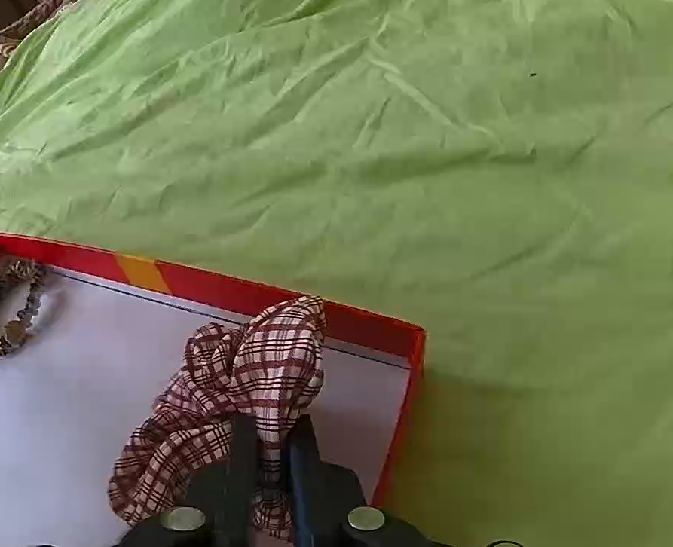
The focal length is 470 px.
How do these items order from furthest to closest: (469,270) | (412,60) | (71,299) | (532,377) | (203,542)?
(412,60) → (71,299) → (469,270) → (532,377) → (203,542)

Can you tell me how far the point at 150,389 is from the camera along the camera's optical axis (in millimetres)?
173

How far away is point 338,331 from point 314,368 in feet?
0.160

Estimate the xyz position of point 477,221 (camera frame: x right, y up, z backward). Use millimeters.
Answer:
(61, 22, -192)

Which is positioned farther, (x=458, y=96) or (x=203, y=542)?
(x=458, y=96)

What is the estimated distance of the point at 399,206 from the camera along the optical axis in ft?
0.678

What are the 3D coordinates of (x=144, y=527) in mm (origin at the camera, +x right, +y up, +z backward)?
(-31, -43, -65)

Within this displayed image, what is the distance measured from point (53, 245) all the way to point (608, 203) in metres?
0.268

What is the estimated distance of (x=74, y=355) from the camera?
0.621 ft

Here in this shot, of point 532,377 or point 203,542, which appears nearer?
point 203,542

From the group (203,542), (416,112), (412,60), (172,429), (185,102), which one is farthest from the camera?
(185,102)

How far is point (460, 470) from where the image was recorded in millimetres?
141

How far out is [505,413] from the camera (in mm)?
148

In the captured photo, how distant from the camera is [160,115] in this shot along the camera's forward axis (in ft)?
0.954

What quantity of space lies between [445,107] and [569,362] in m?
0.147

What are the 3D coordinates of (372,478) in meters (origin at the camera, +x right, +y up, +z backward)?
(0.014, -0.069, -0.145)

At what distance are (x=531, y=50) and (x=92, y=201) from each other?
0.942ft

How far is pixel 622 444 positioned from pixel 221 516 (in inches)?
5.30

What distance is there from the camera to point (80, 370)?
18.5 centimetres

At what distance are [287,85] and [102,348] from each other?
0.637ft

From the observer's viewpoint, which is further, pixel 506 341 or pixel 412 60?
pixel 412 60

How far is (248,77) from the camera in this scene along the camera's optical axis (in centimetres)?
29.3

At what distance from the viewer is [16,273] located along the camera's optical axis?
0.223 m
